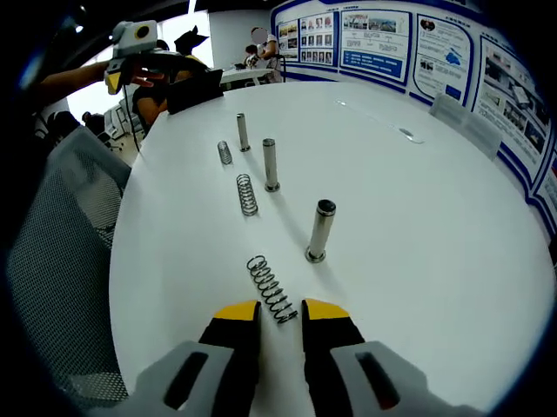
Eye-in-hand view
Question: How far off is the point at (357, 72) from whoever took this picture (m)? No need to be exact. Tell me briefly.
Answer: About 1.86 m.

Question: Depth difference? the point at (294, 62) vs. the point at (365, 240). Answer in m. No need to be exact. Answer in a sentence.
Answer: I'd say 2.76 m.

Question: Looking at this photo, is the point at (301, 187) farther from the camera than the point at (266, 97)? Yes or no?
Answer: No.

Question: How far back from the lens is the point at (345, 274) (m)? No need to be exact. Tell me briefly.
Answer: Somewhere near 0.13 m.

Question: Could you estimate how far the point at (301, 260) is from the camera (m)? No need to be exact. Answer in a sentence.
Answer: That's 0.14 m.

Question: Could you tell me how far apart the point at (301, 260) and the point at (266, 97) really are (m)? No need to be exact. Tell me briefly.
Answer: 0.56 m or so.

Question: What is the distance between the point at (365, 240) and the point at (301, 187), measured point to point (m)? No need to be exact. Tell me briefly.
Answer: 0.09 m or so.

